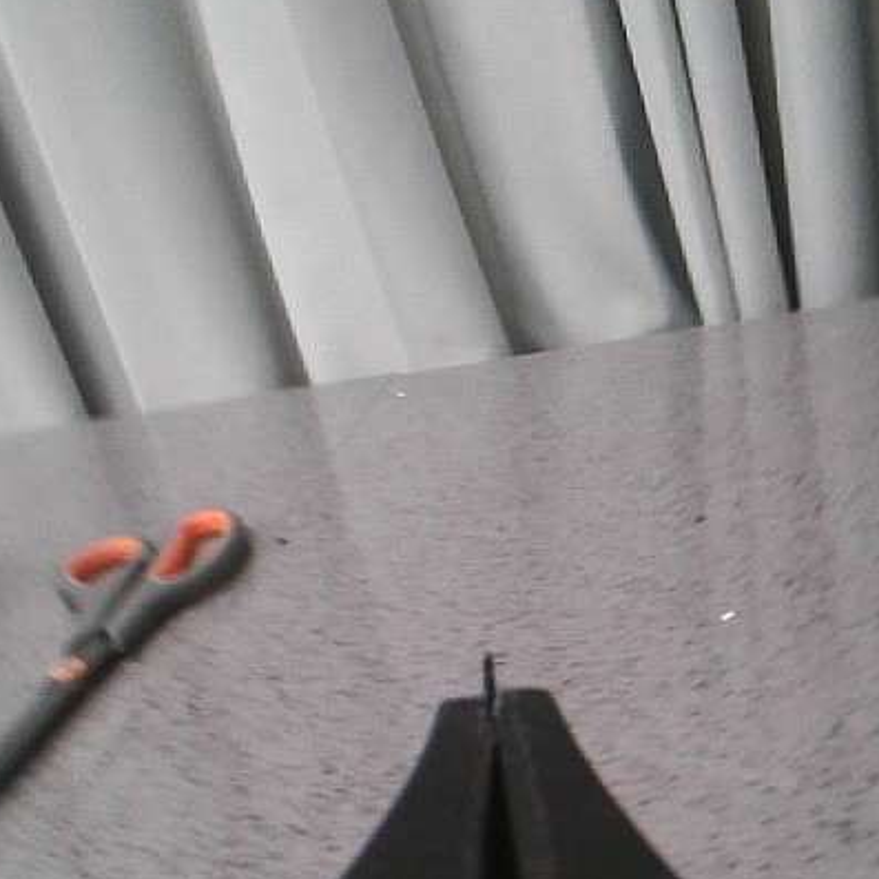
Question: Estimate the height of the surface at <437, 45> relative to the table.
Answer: It's 17.5 cm up.

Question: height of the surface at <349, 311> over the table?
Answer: It's 4.0 cm up.

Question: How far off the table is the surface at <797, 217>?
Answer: Its height is 4.5 cm.

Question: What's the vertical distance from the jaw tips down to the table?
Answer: The drop is 9.6 cm.

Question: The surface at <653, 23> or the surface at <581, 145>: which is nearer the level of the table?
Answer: It's the surface at <581, 145>.

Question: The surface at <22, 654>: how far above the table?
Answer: It's 0.0 cm up.

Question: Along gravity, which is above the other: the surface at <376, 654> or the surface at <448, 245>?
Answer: It's the surface at <448, 245>.

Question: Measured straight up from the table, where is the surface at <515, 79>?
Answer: Its height is 14.8 cm.

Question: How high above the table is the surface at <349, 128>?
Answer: Its height is 14.3 cm.

